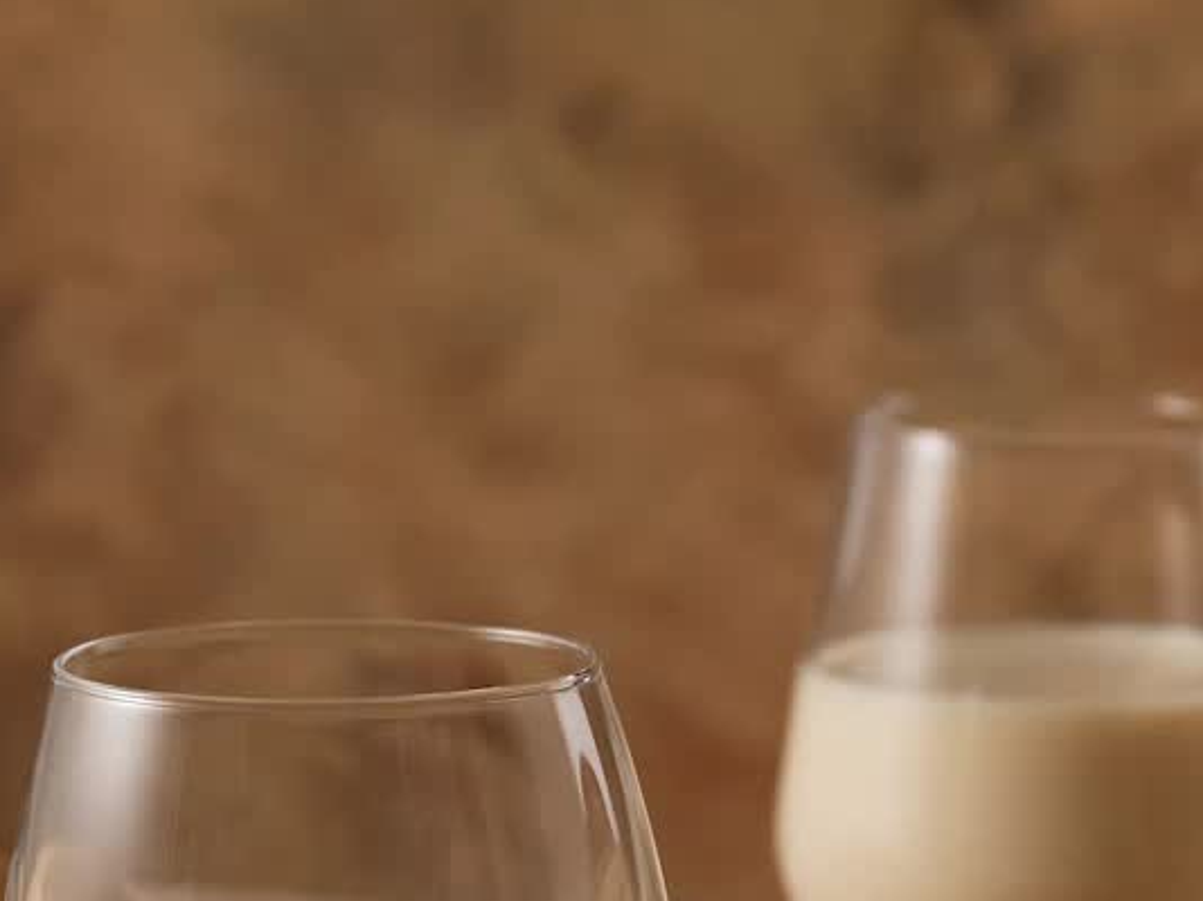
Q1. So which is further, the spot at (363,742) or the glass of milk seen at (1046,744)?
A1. glass of milk seen at (1046,744)

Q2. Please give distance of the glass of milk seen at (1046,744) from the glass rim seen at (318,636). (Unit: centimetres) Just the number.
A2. 18.3

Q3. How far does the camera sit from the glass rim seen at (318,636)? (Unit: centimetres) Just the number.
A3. 67.9

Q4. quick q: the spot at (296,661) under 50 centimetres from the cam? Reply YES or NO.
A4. NO

